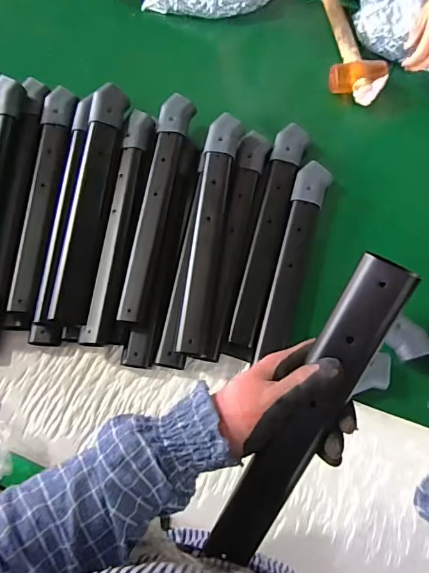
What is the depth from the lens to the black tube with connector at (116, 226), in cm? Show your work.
Opposite edges: (145, 112), (93, 345)
Actual size across the line of sight: about 36.5 cm
Size in the image = sqrt((145 - 93)^2 + (345 - 112)^2) = 239 px
Focal length: about 430 px
Depth = focal length * actual size / size in the image = 430 * 36.5 / 239 = 65.7 cm
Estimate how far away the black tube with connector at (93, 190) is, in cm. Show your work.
Opposite edges: (114, 86), (64, 326)
Actual size across the line of sight: about 36.8 cm
Size in the image = sqrt((114 - 64)^2 + (326 - 86)^2) = 245 px
Depth = focal length * actual size / size in the image = 430 * 36.8 / 245 = 64.6 cm
